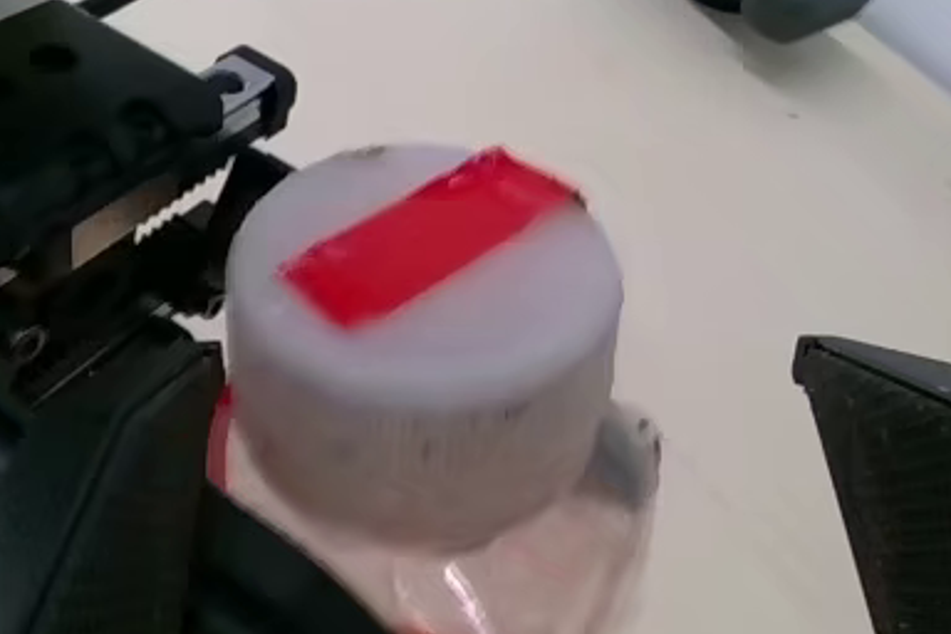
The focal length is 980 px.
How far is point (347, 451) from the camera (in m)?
0.102
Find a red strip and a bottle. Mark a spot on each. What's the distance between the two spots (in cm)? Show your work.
Red strip: pixel (429, 236), depth: about 10.1 cm
Bottle: pixel (422, 427), depth: about 9.9 cm
Gap across the image: about 1.9 cm
Depth gap = 10.1 - 9.9 = 0.2 cm
Total distance = sqrt(gap across the image^2 + depth gap^2) = sqrt(1.9^2 + 0.2^2) = 1.9 cm
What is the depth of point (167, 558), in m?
0.082
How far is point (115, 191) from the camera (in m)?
0.128
